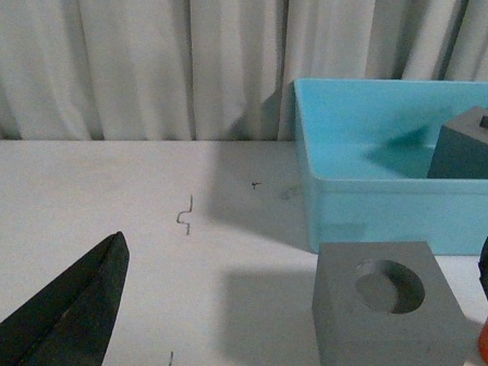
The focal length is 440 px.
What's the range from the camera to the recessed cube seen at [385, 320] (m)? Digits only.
0.290

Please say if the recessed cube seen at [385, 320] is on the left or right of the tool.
right

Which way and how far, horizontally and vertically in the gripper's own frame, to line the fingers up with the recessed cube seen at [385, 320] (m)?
right by 0.078, down by 0.177

